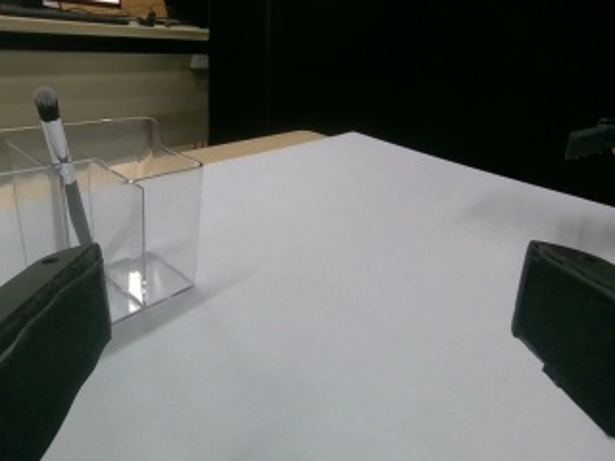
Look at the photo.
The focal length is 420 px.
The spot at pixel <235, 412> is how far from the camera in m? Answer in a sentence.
That's 0.199 m.

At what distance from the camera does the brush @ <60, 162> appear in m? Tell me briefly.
Roughly 0.170 m.

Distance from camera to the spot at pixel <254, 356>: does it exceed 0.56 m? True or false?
false

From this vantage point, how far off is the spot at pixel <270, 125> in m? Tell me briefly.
Roughly 1.652 m.

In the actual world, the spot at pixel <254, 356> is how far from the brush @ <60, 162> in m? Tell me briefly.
About 0.141 m.

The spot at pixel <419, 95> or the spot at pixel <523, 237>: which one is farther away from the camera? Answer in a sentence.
The more distant is the spot at pixel <419, 95>.

